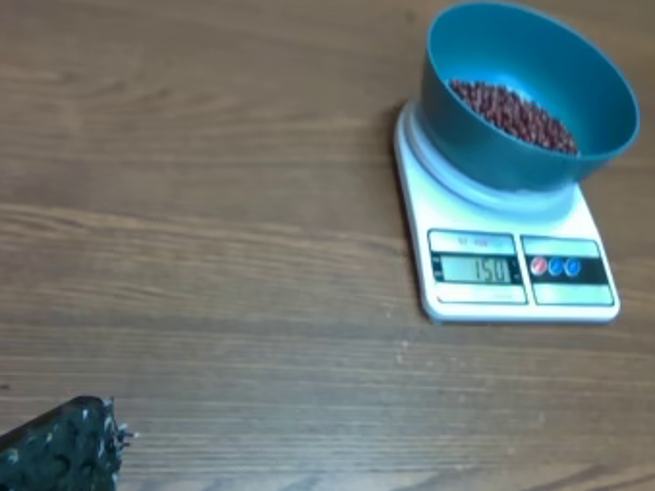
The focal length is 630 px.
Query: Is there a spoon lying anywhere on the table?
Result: No, there is no spoon in view.
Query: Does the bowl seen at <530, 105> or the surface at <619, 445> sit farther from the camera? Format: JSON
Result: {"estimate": "bowl seen at <530, 105>"}
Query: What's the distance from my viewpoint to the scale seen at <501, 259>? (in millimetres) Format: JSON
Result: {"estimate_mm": 431}
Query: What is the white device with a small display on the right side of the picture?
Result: It is a digital kitchen scale.
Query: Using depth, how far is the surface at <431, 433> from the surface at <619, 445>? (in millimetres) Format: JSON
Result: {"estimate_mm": 128}
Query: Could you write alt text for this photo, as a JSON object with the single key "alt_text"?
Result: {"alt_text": "A teal bowl holding dark red beans sits on a white digital kitchen scale on a brown wood-grain table."}
